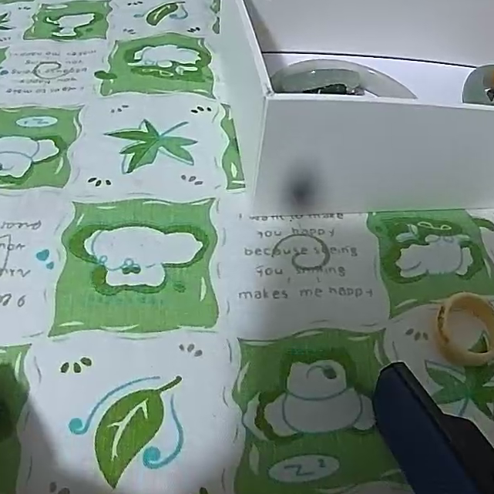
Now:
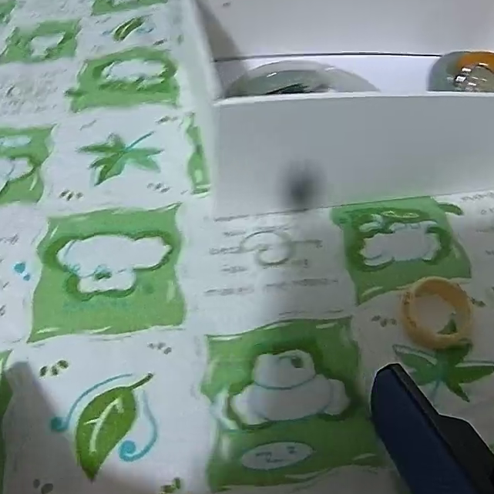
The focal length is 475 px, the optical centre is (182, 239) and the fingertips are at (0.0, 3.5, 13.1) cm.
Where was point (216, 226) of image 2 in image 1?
[251, 225]
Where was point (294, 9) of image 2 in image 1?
[333, 7]
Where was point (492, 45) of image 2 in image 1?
out of view
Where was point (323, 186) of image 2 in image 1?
[360, 192]
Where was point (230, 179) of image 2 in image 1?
[268, 177]
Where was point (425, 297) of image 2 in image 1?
[458, 313]
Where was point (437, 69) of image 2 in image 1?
[473, 81]
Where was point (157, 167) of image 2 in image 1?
[190, 159]
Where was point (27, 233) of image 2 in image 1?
[51, 219]
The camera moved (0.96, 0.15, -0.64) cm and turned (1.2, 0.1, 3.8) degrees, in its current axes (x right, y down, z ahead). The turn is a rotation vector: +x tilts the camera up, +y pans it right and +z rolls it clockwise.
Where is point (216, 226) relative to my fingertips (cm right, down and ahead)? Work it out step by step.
In image 1: (251, 225)
Lens distortion: small
With the camera's turn undone = (251, 225) rotated by (-1.2, -0.1, -3.8) degrees = (249, 230)
Parallax in x = 249 - 216 = 33 px
Pixels from centre = 249 - 182 = 67 px
Depth = (focal length × move right - pixels from centre × move ahead) / parallax = (475 × 0.96 - 67 × (-0.64)) / 33 = (456 - (-42.88)) / 33 = 498.88 / 33 = 15.1 cm
Right of the camera = (x - centre x) × depth / focal length = (216 - 182) × 15.1 / 475 = 1.1 cm
Down from the camera = (y - centre y) × depth / focal length = (226 - 239) × 15.1 / 475 = -0.4 cm
Offset = (right, down, depth) - fingertips = (1.1, -0.4, 15.1) - (0.0, 3.5, 13.1) = (1.1, -3.9, 2.0) cm
Would closing now pinch that exact spot? no
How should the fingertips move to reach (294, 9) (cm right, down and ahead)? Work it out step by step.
In image 1: (333, 7)
Lens distortion: too large to triangulate
Estimated depth ≈ 18.8 cm
Right of the camera ≈ 4.9 cm
Down from the camera ≈ -10.1 cm
Offset = (right, down, depth) - fingertips = (4.9, -10.1, 18.8) - (0.0, 3.5, 13.1) = (4.9, -13.6, 5.7) cm
Would closing now pinch that exact spot? no
